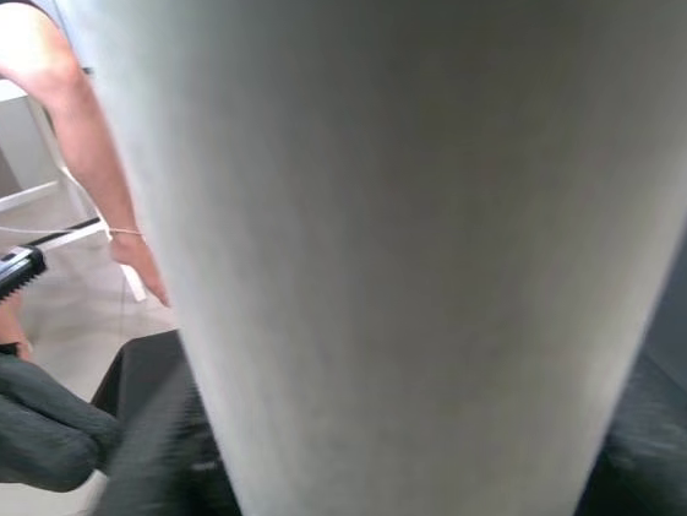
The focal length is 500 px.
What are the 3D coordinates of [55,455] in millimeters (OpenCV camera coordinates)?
(-87, 60, 149)

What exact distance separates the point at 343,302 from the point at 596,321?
0.080 ft

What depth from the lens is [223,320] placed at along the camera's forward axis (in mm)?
49

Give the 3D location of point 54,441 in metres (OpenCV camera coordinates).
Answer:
(-0.089, 0.056, 0.151)

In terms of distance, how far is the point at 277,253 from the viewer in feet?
0.140

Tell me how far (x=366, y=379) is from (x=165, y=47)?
33mm

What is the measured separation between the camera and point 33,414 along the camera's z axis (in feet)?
0.507

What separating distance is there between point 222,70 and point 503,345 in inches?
1.31

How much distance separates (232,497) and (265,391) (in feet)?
0.067

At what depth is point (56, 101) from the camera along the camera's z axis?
0.849 metres

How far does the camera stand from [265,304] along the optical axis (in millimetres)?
46

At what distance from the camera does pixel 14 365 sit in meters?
0.169

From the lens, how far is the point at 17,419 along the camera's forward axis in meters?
0.147

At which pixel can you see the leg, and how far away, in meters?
[415,266], 0.041 meters

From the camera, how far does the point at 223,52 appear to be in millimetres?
35
